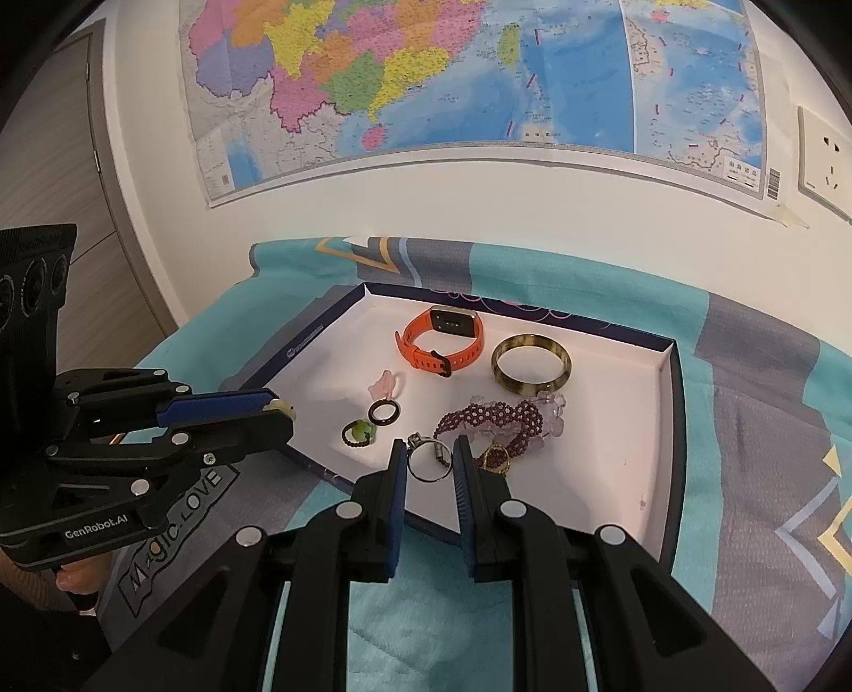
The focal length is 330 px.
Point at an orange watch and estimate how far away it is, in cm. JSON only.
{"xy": [451, 320], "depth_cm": 27.5}
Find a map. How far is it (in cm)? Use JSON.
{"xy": [442, 90], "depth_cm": 23.5}
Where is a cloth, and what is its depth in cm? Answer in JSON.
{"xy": [445, 628], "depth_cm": 12.1}
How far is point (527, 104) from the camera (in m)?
0.213
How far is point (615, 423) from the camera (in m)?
0.192
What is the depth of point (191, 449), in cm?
9.2
